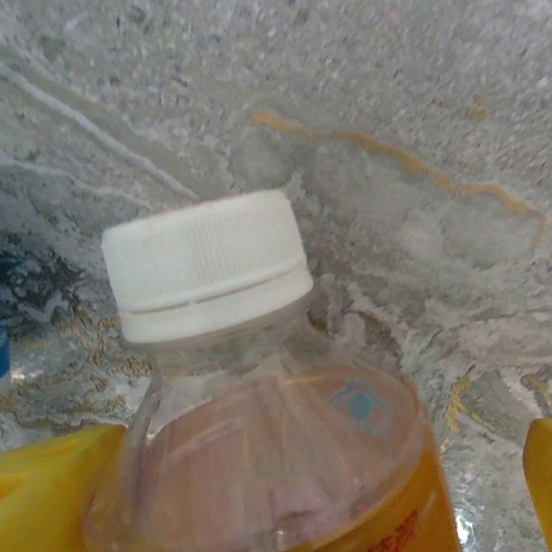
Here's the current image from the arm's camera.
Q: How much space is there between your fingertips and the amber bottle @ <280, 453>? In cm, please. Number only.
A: 3.3
